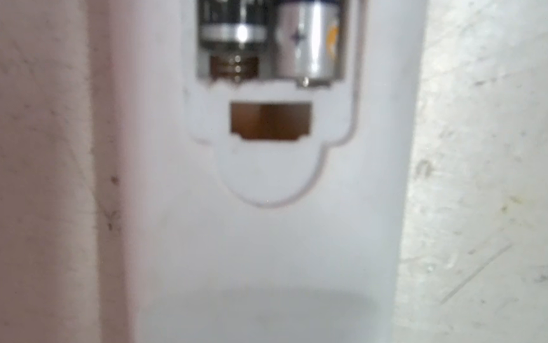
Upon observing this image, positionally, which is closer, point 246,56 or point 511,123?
point 246,56

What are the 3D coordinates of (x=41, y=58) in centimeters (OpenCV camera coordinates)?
(-4.5, -2.0, 8.1)

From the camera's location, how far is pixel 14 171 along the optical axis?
87 millimetres

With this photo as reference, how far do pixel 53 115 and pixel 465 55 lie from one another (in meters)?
0.083

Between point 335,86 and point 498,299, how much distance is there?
2.92 inches

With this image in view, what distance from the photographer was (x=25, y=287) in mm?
95

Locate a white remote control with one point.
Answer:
(266, 272)

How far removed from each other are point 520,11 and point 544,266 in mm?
55

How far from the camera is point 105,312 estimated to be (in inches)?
3.87

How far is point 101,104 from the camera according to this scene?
84mm

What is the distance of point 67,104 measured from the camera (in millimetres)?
84

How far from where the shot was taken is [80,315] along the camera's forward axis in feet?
0.322

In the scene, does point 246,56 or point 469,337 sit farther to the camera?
point 469,337

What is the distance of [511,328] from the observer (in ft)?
0.354

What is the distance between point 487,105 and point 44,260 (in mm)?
101

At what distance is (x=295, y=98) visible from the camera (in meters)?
0.062

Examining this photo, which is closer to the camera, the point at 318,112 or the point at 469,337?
the point at 318,112

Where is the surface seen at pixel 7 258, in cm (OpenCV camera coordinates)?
(-6.0, 1.8, 9.2)
